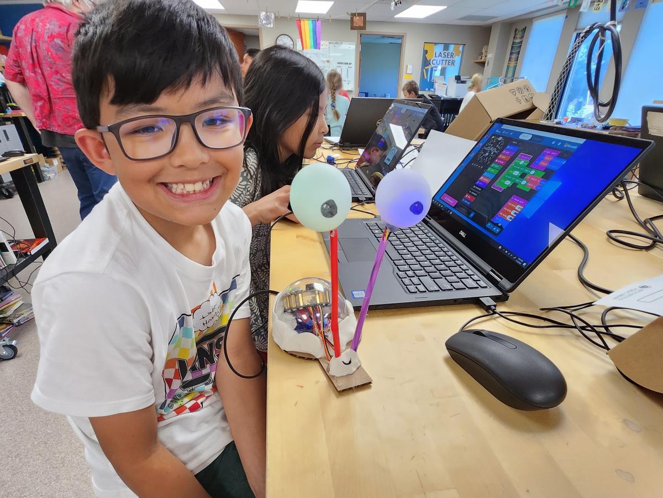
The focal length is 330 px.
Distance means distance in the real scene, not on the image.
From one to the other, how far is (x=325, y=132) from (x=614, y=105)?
0.92m

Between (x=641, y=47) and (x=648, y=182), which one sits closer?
(x=648, y=182)

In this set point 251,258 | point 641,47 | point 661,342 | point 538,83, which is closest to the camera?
point 661,342

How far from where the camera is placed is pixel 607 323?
0.55m

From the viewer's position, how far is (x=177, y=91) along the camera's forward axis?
44 centimetres

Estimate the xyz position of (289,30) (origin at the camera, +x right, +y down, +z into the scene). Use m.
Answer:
(-0.75, -3.94, 5.94)

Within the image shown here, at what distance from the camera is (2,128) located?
7.27 ft

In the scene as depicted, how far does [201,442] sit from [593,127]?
175cm

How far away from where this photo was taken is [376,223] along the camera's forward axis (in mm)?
853

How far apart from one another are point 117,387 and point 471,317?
1.78 ft

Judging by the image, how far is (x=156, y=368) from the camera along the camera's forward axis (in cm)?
51

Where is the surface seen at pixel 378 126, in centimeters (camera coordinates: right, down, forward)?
(22, -56, 152)

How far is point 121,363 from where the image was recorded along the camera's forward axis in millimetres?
443

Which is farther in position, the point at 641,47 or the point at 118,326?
the point at 641,47

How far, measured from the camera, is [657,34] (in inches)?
149

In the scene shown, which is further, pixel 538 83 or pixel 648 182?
pixel 538 83

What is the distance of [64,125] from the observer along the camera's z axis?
164 centimetres

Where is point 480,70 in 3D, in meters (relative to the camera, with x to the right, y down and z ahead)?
(3.05, -3.65, 6.71)

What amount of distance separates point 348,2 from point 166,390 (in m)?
5.90

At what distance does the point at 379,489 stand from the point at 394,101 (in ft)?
5.35

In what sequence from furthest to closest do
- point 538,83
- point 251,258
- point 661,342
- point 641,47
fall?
point 538,83
point 641,47
point 251,258
point 661,342

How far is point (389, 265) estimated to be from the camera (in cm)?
65

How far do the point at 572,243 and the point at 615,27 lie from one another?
63 centimetres
